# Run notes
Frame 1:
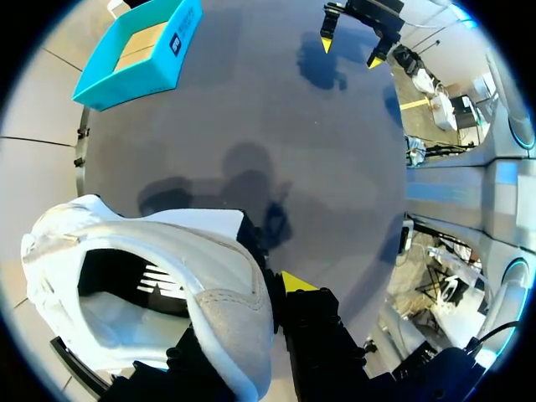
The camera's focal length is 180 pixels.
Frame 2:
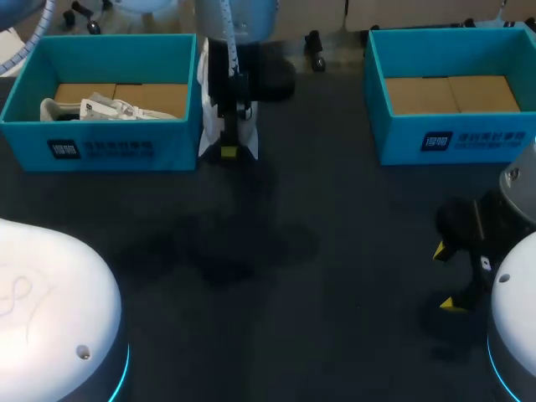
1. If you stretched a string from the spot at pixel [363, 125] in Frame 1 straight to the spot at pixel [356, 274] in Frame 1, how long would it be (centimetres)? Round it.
40 cm
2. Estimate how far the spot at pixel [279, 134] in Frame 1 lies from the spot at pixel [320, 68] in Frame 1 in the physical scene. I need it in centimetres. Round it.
23 cm
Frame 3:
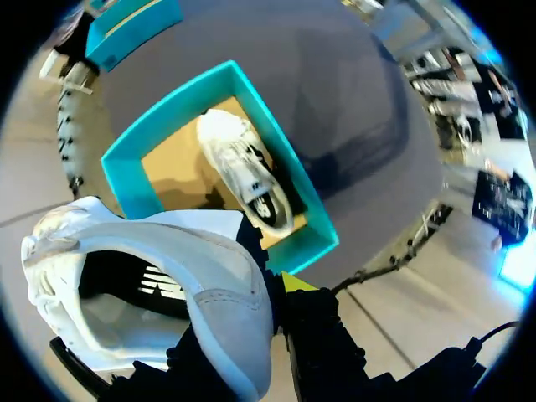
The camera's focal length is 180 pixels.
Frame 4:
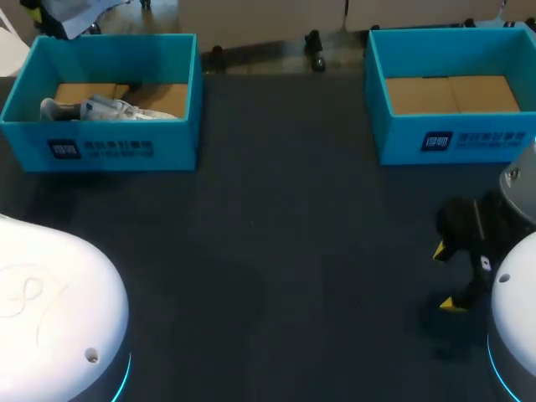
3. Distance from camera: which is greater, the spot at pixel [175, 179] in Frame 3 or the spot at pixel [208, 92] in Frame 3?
The spot at pixel [175, 179] in Frame 3
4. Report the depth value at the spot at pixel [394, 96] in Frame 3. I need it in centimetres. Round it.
39 cm
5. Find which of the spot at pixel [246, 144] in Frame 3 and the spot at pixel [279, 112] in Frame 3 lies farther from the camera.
The spot at pixel [279, 112] in Frame 3
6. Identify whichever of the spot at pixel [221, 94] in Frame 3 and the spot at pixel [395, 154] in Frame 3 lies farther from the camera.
The spot at pixel [395, 154] in Frame 3
